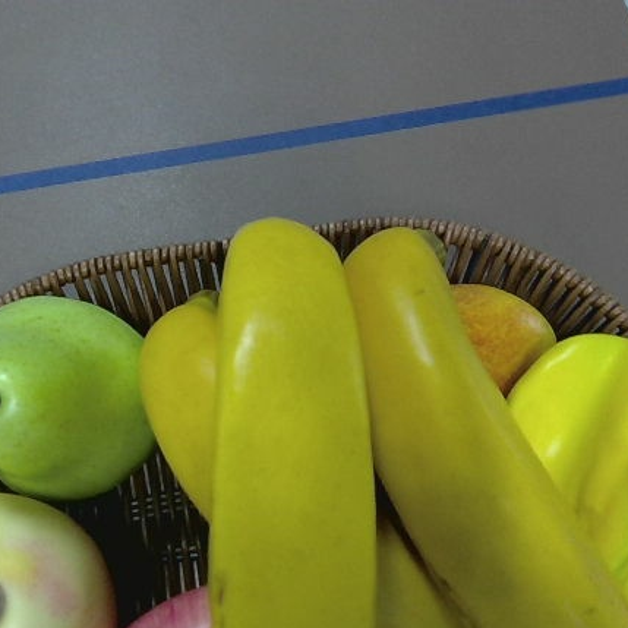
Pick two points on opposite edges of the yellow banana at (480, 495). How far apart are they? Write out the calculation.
Physical size ≈ 3.7 cm
Opposite edges: (412, 535), (539, 462)
Apparent size = √((539 − 412)² + (535 − 462)²) = 146 px
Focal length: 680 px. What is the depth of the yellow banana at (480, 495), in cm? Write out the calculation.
Distance = focal length × physical size / apparent size = 680 × 3.7 / 146 = 17.2 cm
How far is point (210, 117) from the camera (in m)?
0.342
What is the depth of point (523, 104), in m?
0.340
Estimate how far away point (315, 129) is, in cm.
33.8
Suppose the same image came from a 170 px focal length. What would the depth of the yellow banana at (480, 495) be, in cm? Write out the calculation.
Distance = focal length × physical size / apparent size = 170 × 3.7 / 146 = 4.3 cm
